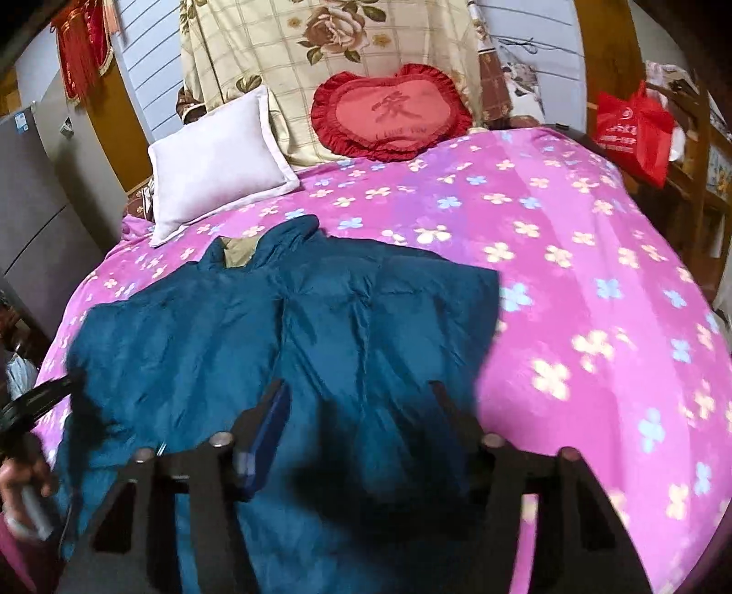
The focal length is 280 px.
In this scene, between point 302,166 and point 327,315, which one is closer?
point 327,315

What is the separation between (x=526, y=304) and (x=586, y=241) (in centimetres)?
17.2

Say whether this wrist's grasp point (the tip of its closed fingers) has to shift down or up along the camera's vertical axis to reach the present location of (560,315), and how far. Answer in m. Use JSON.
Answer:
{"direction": "up", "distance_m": 0.033}

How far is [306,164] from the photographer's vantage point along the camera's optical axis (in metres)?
0.729

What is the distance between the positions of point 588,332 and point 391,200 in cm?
35.0

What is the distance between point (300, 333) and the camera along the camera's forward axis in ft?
0.658

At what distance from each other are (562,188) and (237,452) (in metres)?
0.557

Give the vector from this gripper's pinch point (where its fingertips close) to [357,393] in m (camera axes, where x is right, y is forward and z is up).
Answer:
(0.001, 0.043, -0.015)

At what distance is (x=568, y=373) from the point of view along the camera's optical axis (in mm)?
185

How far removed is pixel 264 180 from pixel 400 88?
1.577 ft

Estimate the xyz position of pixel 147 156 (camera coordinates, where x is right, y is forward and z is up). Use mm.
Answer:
(-950, 874, 716)

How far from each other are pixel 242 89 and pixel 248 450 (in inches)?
37.03

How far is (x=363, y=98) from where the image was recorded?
63.6 cm

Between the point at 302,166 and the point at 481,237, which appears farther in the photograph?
the point at 302,166

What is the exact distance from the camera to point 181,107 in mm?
576

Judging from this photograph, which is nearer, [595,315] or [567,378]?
[567,378]

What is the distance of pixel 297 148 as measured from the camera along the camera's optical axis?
28.46 inches

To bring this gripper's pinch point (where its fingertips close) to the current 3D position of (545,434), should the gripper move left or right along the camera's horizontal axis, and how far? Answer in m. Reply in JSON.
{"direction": "right", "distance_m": 0.144}

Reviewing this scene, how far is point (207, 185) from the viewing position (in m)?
0.583

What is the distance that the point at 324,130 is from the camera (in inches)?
27.80

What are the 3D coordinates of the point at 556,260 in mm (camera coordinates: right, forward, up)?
(244, 270, 63)

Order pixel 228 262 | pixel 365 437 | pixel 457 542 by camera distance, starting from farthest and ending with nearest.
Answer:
pixel 228 262 → pixel 365 437 → pixel 457 542

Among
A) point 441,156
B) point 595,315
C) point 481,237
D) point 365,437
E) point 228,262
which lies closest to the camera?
point 365,437

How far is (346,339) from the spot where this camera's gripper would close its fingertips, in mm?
65

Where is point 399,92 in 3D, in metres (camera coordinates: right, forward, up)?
(0.131, 0.613, 0.627)

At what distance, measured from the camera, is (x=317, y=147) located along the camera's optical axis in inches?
28.99

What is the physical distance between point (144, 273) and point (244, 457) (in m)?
0.645
